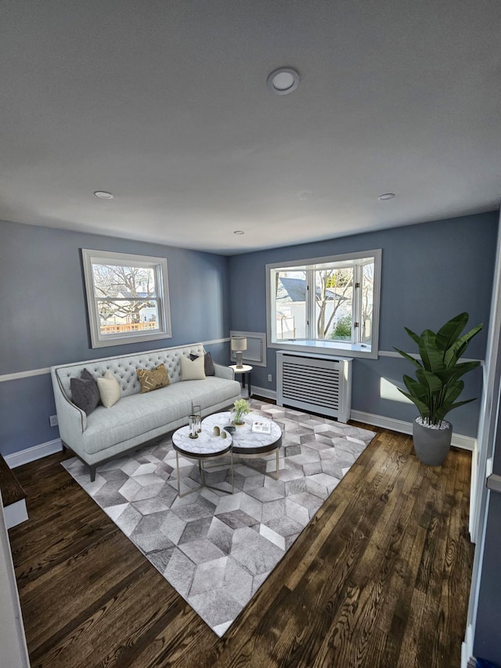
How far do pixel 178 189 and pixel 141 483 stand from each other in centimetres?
257

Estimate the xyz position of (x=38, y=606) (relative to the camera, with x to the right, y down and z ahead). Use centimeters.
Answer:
(-119, 154, 156)

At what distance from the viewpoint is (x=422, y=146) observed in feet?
4.98

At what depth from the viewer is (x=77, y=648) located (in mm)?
1364

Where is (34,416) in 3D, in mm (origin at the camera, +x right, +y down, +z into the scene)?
(-2365, 898, 3018)

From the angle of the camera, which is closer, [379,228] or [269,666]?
[269,666]

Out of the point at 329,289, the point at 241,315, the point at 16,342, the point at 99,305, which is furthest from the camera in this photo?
the point at 241,315

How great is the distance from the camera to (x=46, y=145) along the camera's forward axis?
146 cm

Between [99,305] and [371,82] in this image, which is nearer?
[371,82]

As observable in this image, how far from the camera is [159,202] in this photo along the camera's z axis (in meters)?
2.34

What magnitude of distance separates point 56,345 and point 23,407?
0.72m

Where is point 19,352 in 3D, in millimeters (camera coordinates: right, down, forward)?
(-2432, 197, 2902)

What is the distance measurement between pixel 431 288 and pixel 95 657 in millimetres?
3918

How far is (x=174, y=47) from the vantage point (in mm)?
915

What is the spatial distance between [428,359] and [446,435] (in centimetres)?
79

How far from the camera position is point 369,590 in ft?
5.31

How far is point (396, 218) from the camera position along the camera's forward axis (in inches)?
116

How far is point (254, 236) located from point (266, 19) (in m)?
2.77

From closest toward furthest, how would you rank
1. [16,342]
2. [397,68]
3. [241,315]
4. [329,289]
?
[397,68]
[16,342]
[329,289]
[241,315]

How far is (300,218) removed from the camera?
9.36 feet

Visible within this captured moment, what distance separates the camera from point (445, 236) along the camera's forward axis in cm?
300

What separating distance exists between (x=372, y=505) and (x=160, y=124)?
9.69ft

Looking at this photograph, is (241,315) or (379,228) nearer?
(379,228)
